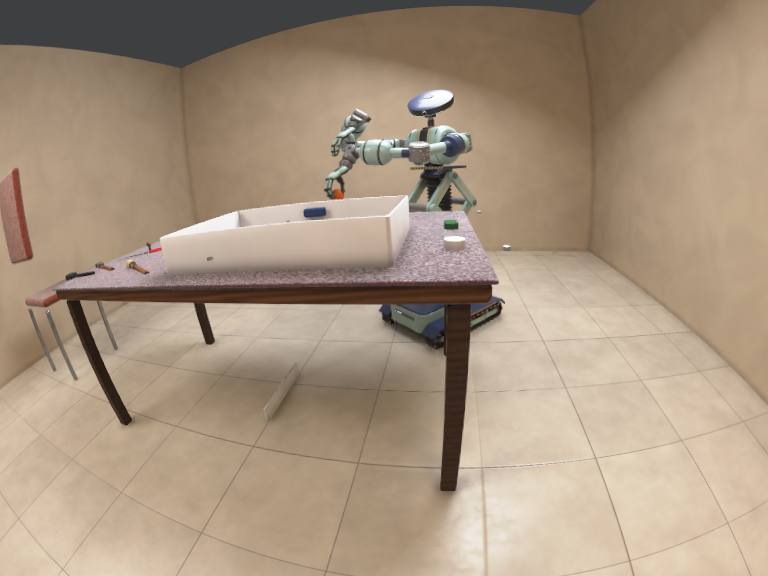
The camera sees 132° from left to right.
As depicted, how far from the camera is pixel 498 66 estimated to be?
2851mm

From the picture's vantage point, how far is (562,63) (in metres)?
2.686

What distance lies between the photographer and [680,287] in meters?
1.727

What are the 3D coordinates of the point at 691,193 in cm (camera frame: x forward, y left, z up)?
(150.9, -209.4, 64.4)

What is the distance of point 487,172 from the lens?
3.312m

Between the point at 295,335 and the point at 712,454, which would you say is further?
the point at 295,335

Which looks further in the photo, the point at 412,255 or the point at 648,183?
the point at 648,183

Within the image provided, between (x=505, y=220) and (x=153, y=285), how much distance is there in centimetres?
342.1

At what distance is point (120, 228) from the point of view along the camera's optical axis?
2778 mm

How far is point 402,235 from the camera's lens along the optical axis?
0.966 metres

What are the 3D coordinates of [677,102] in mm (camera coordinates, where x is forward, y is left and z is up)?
(1424, -2072, 1310)

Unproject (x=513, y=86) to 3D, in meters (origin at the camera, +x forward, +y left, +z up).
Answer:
(2.907, -1.380, 2.147)

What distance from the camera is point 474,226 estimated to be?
139.89 inches

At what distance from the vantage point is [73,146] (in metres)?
2.000

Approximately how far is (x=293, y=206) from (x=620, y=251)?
300.5 centimetres

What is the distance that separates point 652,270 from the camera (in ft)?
6.911

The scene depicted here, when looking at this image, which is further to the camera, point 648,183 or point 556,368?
point 648,183

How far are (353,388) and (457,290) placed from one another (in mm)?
1040

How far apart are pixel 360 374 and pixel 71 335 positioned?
288.3 cm

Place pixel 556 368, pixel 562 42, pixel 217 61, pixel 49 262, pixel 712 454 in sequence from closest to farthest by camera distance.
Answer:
pixel 712 454 < pixel 556 368 < pixel 49 262 < pixel 562 42 < pixel 217 61

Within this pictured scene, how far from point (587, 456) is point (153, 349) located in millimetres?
2622

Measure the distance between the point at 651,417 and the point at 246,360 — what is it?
2.141 m

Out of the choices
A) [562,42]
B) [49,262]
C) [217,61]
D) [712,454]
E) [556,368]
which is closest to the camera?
[712,454]
